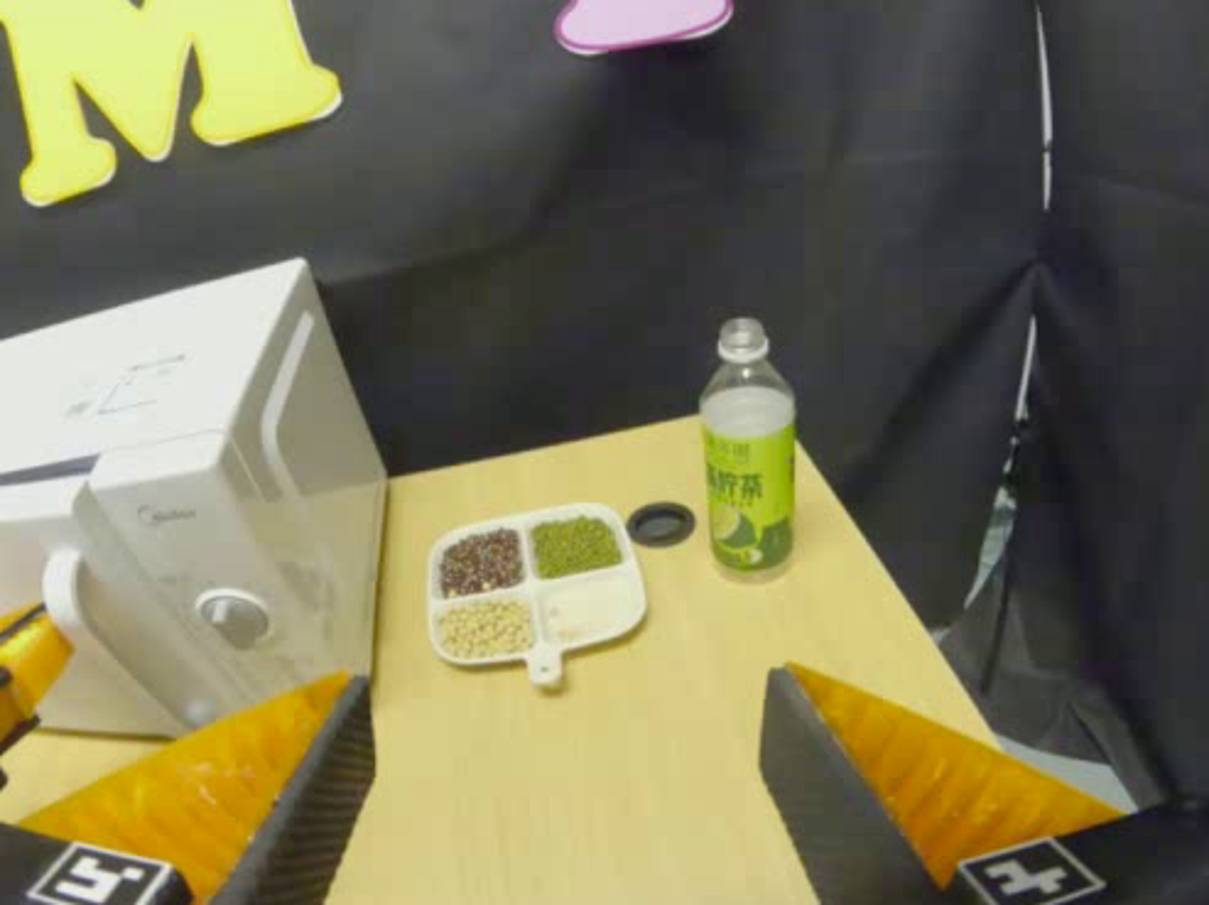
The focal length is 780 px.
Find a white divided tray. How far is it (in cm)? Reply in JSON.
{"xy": [579, 607], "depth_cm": 52.7}
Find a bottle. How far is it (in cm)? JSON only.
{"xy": [741, 393], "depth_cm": 45.5}
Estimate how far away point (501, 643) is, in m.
0.51
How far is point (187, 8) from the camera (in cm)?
61.8
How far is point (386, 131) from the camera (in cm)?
69.6
